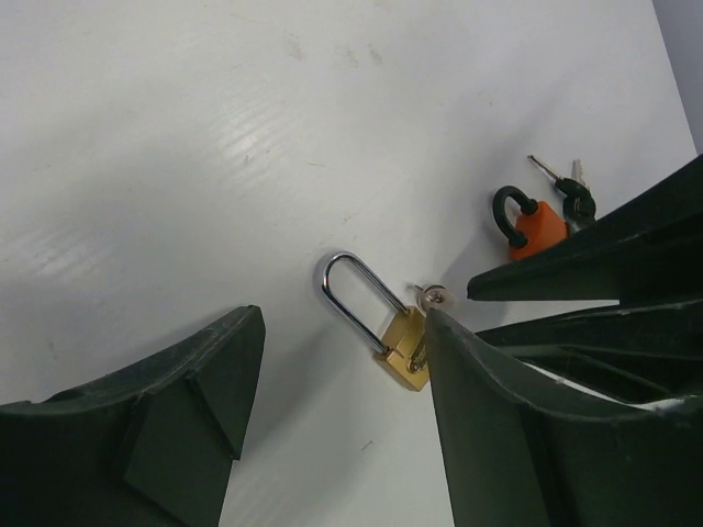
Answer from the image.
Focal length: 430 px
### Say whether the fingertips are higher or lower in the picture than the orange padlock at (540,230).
lower

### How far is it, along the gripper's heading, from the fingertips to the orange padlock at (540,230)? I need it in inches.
3.8in

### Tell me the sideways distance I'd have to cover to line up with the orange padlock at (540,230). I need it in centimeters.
right 11.3cm

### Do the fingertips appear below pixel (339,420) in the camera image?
no

